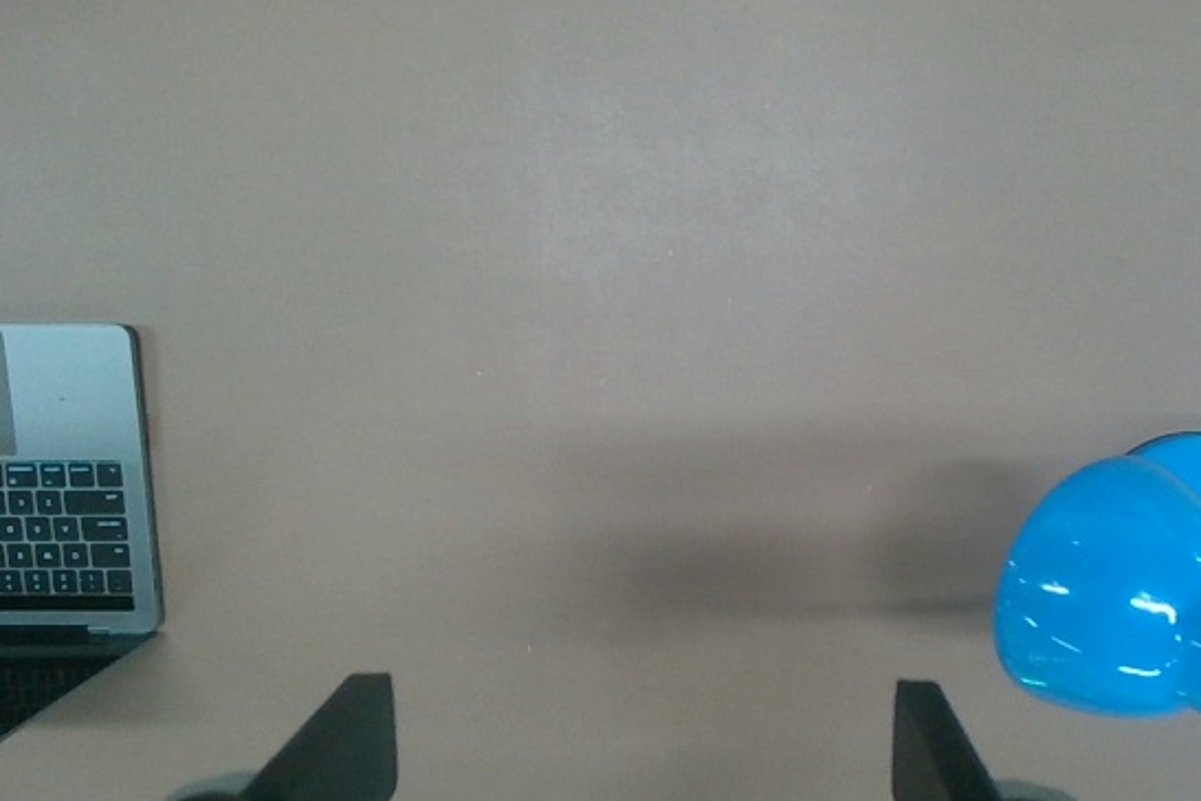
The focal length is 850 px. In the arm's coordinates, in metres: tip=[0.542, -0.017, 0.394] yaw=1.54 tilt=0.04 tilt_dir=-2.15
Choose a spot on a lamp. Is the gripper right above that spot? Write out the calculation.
Lamp: pixel (1140, 606)
Where the gripper would land: (705, 420)
Gap right in the image: about 0.172 m
Gap up in the image: about -0.042 m
Image right, in the arm's axes = (cos(yaw), sin(yaw)) = (cos(1.54), sin(1.54)) = (0.031, 1.000)
Image up, in the arm's axes = (-sin(yaw), cos(yaw)) = (-1.000, 0.031)
Move = gap right * image right + gap up * image up = 0.172 * (0.031, 1.000) + (-0.042) * (-1.000, 0.031) = (0.047, 0.171) m
New position = tip + move = (0.542, -0.017) + (0.047, 0.171) = (0.589, 0.154) m
Length of the move = sqrt(0.047^2 + 0.171^2) = 0.177 m
Lined up (within 0.02 m)? 0.177 >= 0.02, so no
